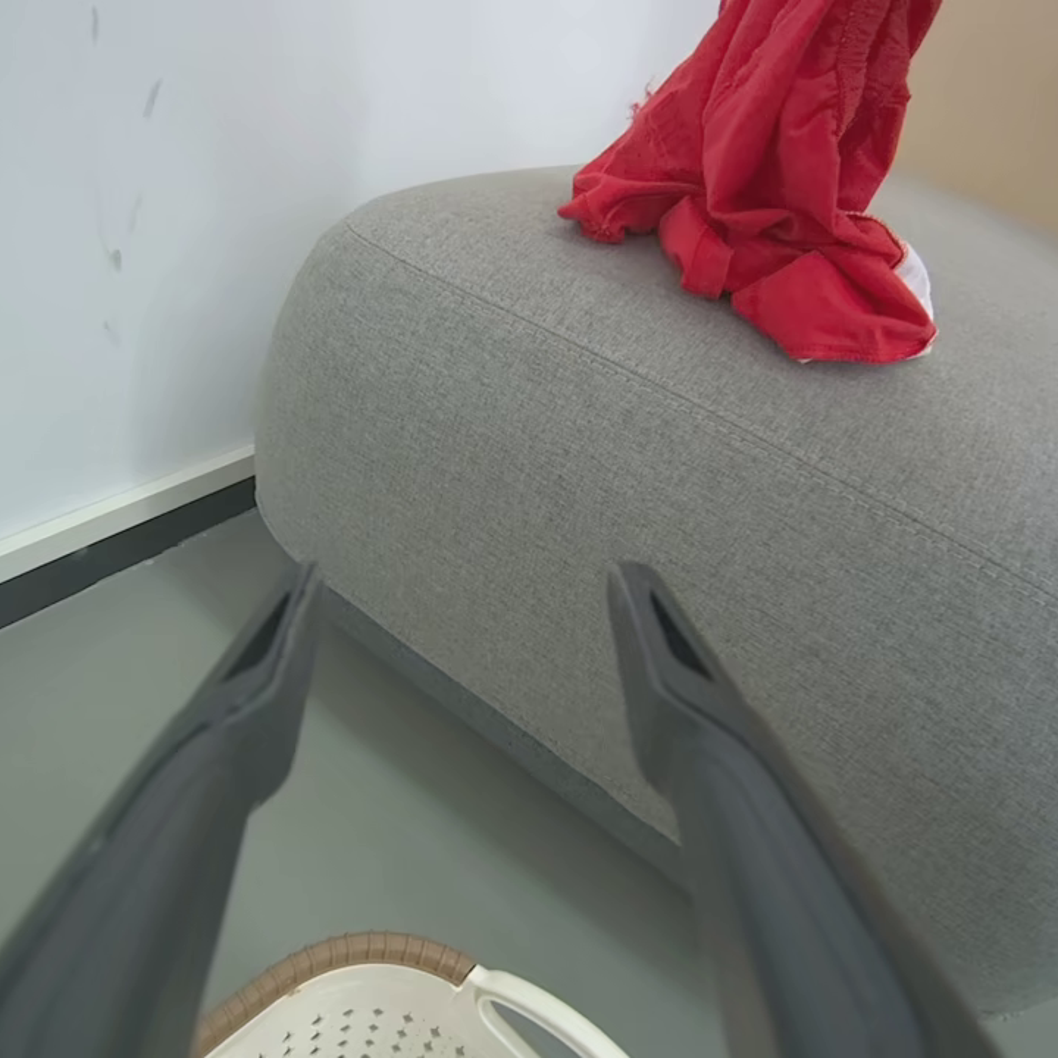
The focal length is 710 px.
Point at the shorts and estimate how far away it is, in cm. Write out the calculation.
Position in the image: (769, 221)
Endpoints: (575, 176), (882, 181)
Size in the image = √((882 − 575)² + (181 − 176)²) = 307 px
Real size ≈ 14.8 cm
Distance = focal length × real size / size in the image = 710 × 14.8 / 307 = 34.2 cm
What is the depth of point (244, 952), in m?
0.391
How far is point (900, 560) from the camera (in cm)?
29.0
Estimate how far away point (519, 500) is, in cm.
35.8
